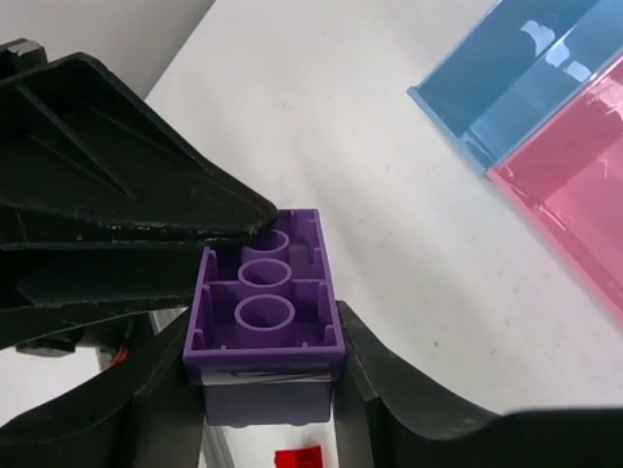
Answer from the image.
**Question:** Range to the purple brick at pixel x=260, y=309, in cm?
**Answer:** 12.0cm

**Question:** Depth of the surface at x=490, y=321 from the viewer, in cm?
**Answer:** 33.4cm

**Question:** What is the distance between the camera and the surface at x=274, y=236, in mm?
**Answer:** 146mm

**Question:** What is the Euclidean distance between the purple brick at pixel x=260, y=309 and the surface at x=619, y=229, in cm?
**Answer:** 25.1cm

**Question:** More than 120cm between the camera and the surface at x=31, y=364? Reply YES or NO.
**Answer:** NO

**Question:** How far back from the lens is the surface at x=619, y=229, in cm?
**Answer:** 29.5cm

